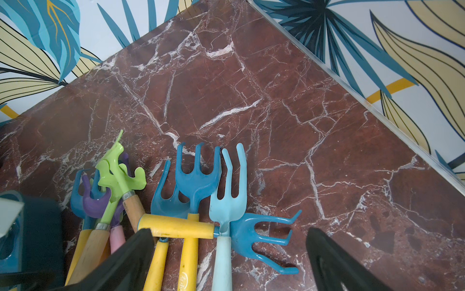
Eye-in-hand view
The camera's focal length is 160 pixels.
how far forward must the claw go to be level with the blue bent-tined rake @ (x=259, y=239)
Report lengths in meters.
0.080 m from the fingertips.

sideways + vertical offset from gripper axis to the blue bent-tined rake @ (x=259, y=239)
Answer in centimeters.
The sideways and vertical offset from the gripper's axis to the blue bent-tined rake @ (x=259, y=239) is 4.0 cm right and 11.8 cm down.

